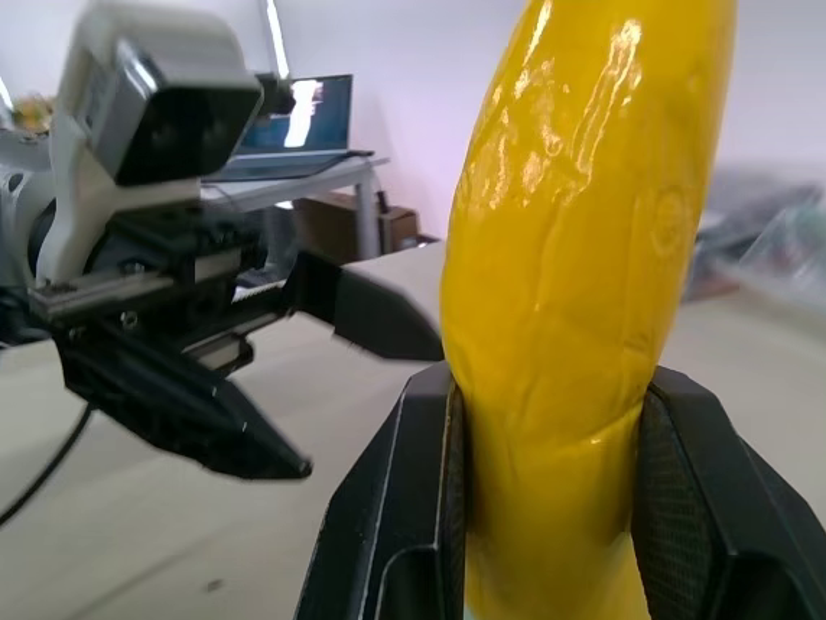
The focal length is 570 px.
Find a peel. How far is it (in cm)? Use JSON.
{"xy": [579, 275], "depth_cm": 6.6}
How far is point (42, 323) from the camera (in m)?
0.149
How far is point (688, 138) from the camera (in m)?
0.066
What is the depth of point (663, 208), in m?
0.066
